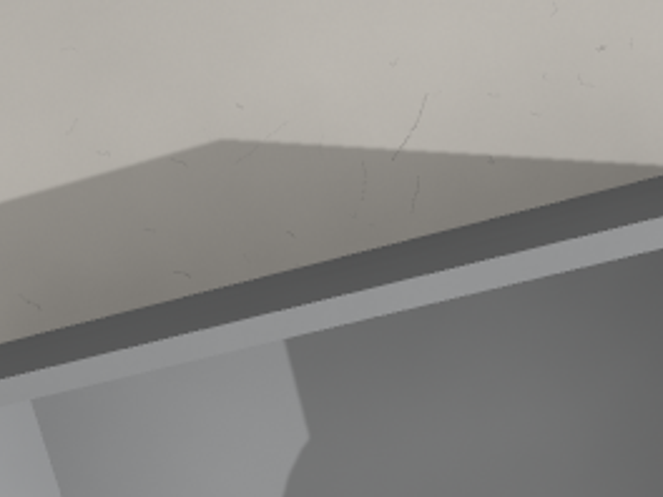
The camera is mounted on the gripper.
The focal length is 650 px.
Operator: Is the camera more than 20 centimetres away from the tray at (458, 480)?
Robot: no
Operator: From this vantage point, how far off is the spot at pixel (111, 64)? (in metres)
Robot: ~0.129 metres
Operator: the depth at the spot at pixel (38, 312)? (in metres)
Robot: ~0.132 metres
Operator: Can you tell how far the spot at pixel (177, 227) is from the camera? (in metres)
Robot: ~0.132 metres
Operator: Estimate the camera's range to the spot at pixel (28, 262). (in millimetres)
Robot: ~131 millimetres
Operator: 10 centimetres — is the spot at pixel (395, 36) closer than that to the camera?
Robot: no
